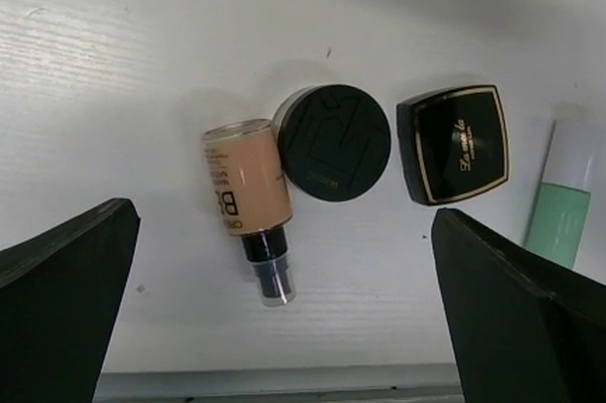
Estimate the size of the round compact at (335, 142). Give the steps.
True size ≈ 6.1 cm
Edge pixels: (322, 86), (348, 199)
Apparent size = √((348 - 322)² + (199 - 86)²) = 116 px
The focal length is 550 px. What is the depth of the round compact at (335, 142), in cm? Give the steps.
Depth = focal length × true size / apparent size = 550 × 6.1 / 116 = 28.9 cm
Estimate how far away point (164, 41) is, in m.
0.277
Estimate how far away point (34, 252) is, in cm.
10.4
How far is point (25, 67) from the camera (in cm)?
25.6
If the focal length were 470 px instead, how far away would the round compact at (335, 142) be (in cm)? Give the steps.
Depth = focal length × true size / apparent size = 470 × 6.1 / 116 = 24.7 cm
